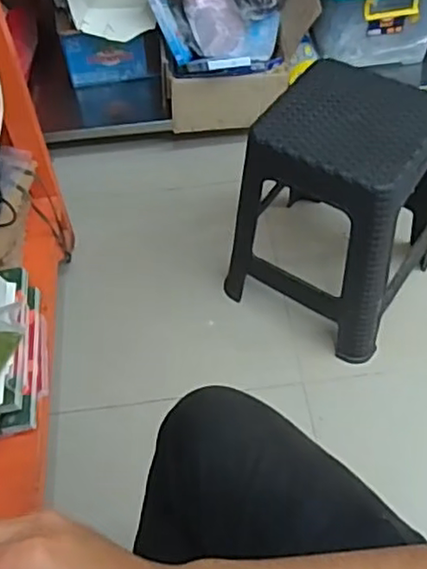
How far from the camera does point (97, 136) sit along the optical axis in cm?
163.4

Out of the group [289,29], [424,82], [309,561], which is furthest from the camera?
[424,82]

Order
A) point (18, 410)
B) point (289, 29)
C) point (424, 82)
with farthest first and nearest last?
point (424, 82) → point (289, 29) → point (18, 410)

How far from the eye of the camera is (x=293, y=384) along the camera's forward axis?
127.7cm

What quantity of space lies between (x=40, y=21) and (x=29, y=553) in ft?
5.93

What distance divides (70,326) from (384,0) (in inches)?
41.94

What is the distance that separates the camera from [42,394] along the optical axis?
1078 millimetres

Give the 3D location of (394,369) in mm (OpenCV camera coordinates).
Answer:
(372, 172, 1294)

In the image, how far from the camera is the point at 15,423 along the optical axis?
1.01m

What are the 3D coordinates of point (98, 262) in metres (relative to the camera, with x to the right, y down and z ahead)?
(-0.305, -0.059, 1.631)

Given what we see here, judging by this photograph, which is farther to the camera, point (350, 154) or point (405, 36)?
point (405, 36)

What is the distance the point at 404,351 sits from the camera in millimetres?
1308

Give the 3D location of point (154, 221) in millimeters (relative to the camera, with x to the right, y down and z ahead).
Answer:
(-176, -189, 1828)

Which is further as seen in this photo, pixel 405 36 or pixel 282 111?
pixel 405 36

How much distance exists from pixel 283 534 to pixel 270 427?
0.10 meters

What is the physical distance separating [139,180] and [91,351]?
615 mm

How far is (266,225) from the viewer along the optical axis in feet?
4.82

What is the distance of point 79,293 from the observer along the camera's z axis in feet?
4.84

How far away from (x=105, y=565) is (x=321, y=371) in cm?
100.6

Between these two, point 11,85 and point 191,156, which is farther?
point 191,156

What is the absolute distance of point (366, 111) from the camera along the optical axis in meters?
1.07

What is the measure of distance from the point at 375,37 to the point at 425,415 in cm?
99.1

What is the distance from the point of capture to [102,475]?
1206 millimetres
